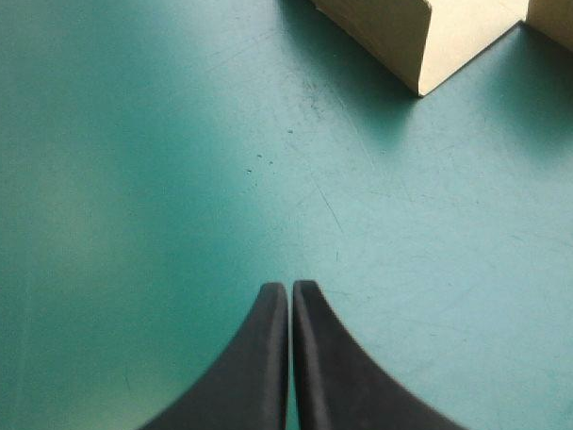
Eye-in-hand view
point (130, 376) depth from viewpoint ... 0.290 m
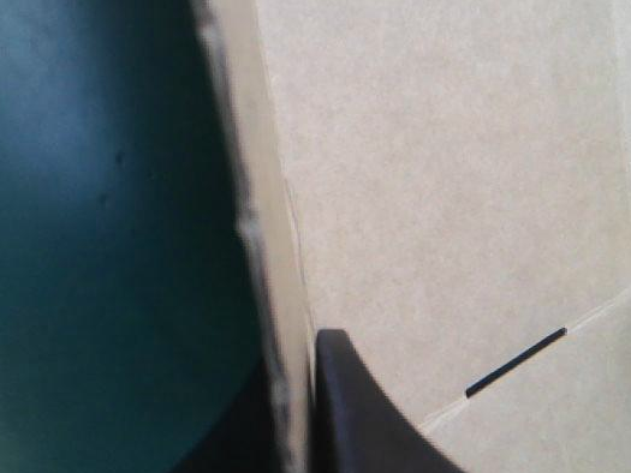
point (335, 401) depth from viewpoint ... 0.089 m
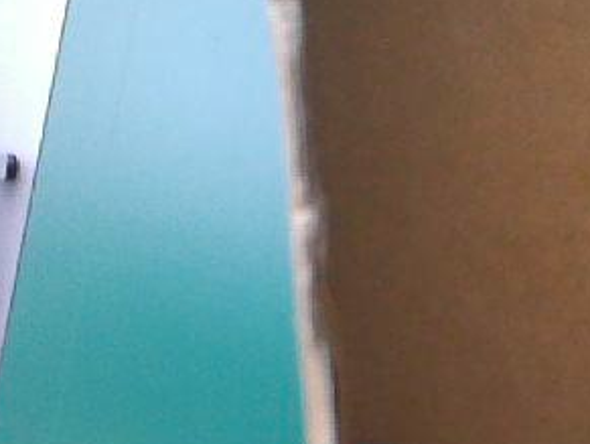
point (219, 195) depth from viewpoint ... 0.425 m
